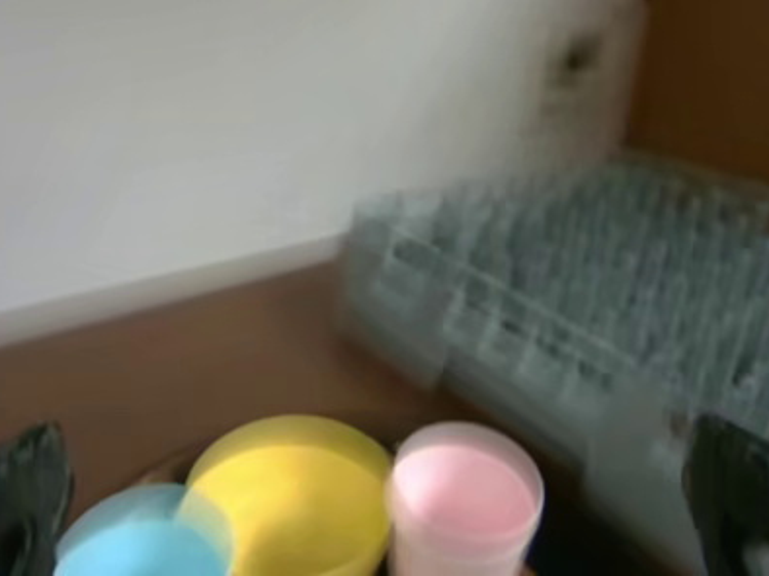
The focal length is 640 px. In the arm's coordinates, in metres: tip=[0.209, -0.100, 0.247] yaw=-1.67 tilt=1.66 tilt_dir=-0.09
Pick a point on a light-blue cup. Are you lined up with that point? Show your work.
Light-blue cup: at (153, 534)
Spot straight below the gripper: below the image
Gap right in the image: about -0.100 m
Gap up in the image: about 0.152 m
Image right, in the arm's axes = (cos(yaw), sin(yaw)) = (cos(-1.67), sin(-1.67)) = (-0.099, -0.995)
Image up, in the arm's axes = (-sin(yaw), cos(yaw)) = (0.995, -0.099)
Move = gap right * image right + gap up * image up = -0.100 * (-0.099, -0.995) + 0.152 * (0.995, -0.099) = (0.161, 0.084) m
New position = tip + move = (0.209, -0.100) + (0.161, 0.084) = (0.370, -0.016) m
Distance to move = sqrt(0.161^2 + 0.084^2) = 0.182 m
Lined up (within 0.02 m)? 0.182 >= 0.02, so no
